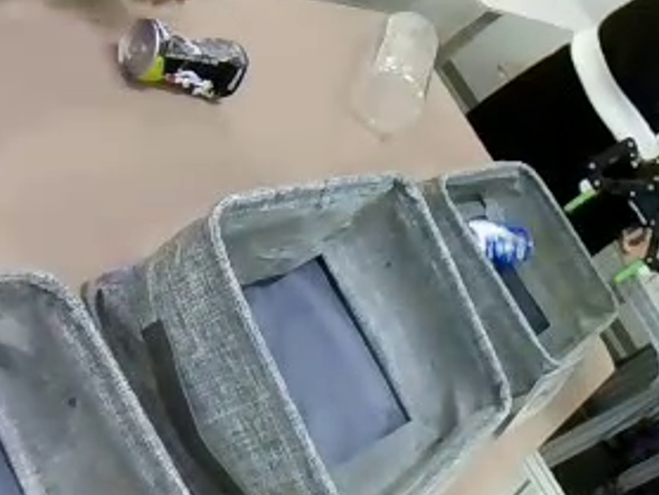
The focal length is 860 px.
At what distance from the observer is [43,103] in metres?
0.618

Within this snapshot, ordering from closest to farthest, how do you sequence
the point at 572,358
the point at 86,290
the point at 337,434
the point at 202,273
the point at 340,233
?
the point at 202,273 → the point at 86,290 → the point at 337,434 → the point at 340,233 → the point at 572,358

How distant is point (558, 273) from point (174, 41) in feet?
1.878

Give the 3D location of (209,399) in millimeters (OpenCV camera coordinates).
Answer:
(-68, 84, 477)

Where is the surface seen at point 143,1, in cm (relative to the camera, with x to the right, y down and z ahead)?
(-16.4, -21.9, 72.9)

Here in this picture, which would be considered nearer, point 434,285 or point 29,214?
point 29,214

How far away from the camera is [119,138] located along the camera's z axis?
65.9 cm

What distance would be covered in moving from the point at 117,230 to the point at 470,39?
8.214 feet

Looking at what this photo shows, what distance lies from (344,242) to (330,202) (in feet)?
0.373

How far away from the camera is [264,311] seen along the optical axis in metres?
0.654

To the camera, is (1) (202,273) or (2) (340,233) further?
(2) (340,233)

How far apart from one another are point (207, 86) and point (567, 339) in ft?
1.735

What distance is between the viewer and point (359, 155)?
0.914 meters

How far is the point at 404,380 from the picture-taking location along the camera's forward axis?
28.29 inches

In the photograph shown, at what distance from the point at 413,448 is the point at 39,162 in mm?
367

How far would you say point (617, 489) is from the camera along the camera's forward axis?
2.508m

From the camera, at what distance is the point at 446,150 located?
3.585 ft

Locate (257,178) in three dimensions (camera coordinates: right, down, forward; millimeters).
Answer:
(-64, -62, 762)

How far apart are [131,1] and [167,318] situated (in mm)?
403

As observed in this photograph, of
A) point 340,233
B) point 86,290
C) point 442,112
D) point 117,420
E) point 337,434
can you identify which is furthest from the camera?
point 442,112

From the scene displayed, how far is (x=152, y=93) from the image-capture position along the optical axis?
0.723m

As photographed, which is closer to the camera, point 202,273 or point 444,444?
point 202,273

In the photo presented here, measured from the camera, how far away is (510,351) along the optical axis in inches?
31.10
